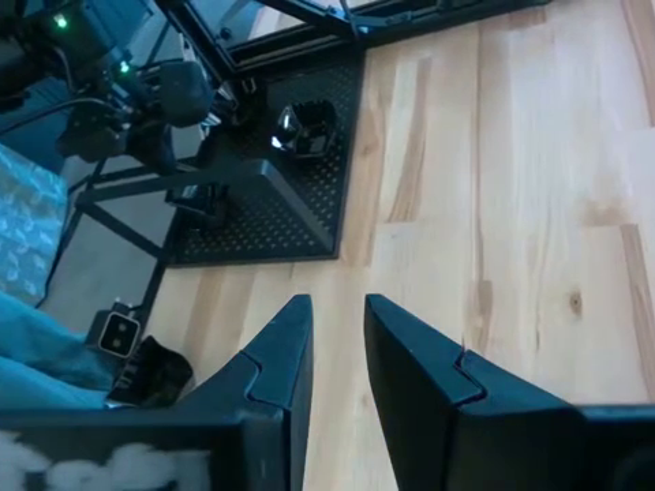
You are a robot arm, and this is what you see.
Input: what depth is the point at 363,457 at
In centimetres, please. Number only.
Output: 35.8
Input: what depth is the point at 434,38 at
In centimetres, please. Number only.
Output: 56.6
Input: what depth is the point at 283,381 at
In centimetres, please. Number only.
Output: 6.6
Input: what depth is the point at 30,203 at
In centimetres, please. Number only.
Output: 186.3
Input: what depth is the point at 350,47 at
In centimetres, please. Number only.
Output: 60.7
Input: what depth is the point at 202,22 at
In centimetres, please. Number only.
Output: 61.3
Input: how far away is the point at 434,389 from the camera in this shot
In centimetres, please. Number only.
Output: 6.9
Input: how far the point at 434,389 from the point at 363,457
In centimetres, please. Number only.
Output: 32.5
